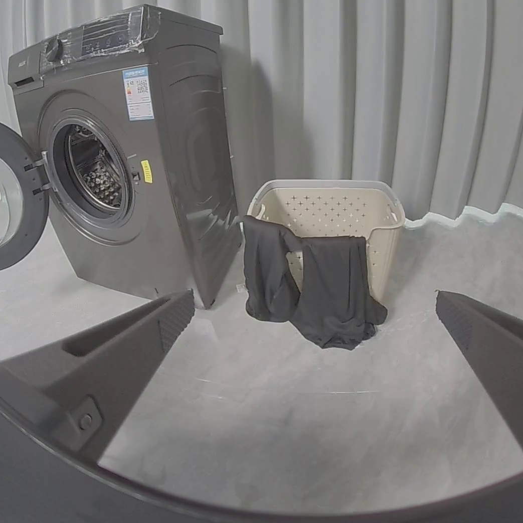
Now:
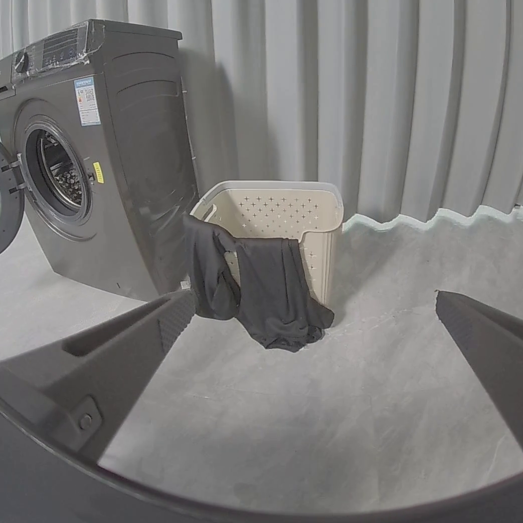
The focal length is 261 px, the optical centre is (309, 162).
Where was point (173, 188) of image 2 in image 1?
[211, 189]
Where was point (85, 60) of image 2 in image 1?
[139, 48]
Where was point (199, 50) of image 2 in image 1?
[235, 47]
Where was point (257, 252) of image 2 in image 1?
[324, 252]
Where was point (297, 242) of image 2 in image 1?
[364, 240]
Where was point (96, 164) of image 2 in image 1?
[144, 162]
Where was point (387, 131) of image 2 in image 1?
[422, 131]
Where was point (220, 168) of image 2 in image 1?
[254, 168]
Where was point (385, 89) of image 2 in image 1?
[421, 90]
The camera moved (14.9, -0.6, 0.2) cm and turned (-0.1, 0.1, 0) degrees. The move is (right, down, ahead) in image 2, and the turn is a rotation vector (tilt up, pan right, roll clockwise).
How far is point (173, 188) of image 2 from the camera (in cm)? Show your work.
Match in image 1: (211, 189)
Lens distortion: too large to triangulate
Depth ≈ 79.8 cm
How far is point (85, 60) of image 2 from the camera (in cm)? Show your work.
Match in image 1: (139, 48)
Lens distortion: too large to triangulate
Depth ≈ 43.5 cm
